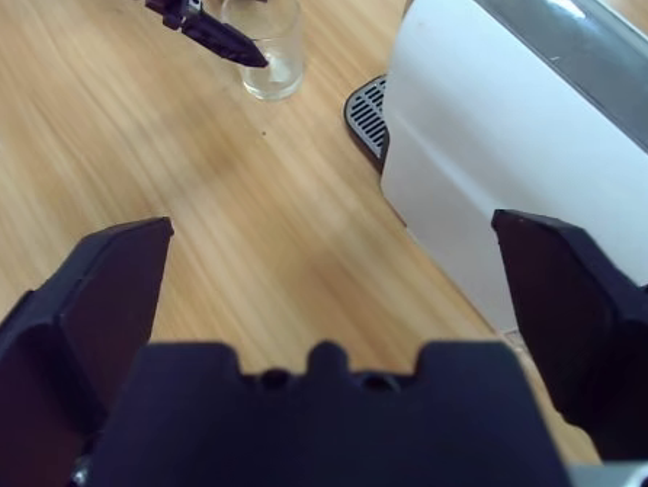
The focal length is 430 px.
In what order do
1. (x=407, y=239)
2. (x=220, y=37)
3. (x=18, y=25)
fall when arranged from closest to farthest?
(x=220, y=37), (x=407, y=239), (x=18, y=25)

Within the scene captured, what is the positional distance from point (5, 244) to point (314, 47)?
38.1cm

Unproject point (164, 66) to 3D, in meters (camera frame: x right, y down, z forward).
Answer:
(-0.178, -0.199, 0.483)

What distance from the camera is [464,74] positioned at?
0.233 m

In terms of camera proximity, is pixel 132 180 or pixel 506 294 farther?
pixel 132 180

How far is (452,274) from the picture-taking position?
0.387m

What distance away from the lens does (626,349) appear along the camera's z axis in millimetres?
74

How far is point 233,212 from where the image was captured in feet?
1.396

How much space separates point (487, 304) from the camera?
361 millimetres

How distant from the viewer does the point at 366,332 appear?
38.6 centimetres

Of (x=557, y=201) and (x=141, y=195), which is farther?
(x=141, y=195)

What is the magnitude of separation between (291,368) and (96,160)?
0.292 m

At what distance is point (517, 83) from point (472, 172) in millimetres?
63

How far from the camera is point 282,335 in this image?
38.8cm

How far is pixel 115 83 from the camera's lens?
0.476 m

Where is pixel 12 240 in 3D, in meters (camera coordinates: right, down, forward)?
(-0.304, -0.003, 0.422)

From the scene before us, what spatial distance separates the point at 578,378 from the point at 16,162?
53.1 cm

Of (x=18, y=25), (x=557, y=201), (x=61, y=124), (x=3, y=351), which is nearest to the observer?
(x=3, y=351)

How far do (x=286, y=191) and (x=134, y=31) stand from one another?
0.273 metres

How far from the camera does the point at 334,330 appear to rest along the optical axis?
387 mm

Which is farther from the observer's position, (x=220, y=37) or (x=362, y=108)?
(x=362, y=108)

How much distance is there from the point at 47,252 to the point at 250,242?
0.197 m

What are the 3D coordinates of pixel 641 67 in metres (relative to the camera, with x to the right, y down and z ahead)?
(0.149, -0.083, 0.200)
